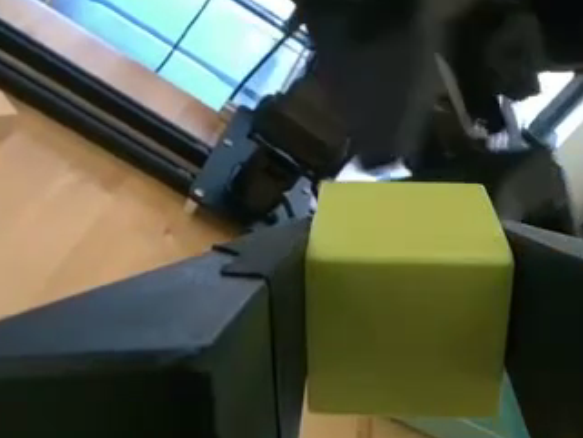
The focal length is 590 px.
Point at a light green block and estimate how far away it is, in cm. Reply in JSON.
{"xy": [405, 297], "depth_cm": 8.8}
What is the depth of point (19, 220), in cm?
46.6
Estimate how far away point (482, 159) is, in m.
0.206
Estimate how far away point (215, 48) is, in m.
2.301
